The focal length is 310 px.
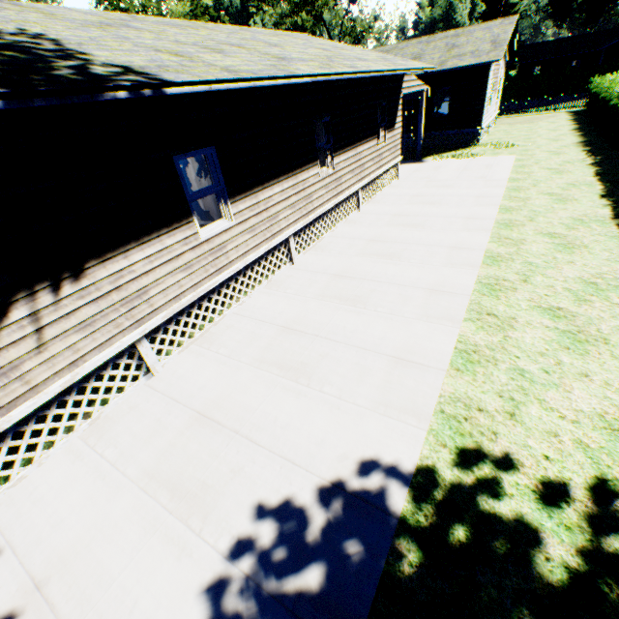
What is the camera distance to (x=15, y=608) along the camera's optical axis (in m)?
3.33

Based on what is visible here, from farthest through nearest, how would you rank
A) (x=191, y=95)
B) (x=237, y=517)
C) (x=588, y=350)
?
(x=191, y=95) > (x=588, y=350) > (x=237, y=517)

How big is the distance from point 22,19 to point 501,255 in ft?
36.7

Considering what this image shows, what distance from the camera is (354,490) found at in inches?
151

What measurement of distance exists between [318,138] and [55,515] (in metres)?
18.2

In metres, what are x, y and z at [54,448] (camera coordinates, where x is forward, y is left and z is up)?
(4.88, 4.02, -2.19)

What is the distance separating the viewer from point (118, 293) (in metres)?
5.18

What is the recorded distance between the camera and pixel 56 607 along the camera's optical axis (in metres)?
3.29

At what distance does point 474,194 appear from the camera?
12.6m

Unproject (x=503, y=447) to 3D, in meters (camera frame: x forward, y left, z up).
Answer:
(4.04, -2.53, -1.80)

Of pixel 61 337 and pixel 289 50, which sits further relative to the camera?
pixel 289 50

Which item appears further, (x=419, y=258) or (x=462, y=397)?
(x=419, y=258)

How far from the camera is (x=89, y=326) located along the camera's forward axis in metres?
4.90

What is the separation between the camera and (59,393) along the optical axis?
4793 mm

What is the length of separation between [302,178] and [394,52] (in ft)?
70.9

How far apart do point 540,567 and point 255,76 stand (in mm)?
7394

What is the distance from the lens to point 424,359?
5508 millimetres

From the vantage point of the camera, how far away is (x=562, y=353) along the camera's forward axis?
5.20 metres

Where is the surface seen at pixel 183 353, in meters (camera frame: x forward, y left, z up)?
(6.58, 2.68, -0.94)

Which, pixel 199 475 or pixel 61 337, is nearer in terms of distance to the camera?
pixel 199 475

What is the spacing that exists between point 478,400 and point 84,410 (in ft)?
20.8

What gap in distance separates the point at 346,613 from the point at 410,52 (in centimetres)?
2909

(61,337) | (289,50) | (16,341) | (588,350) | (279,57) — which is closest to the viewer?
(16,341)
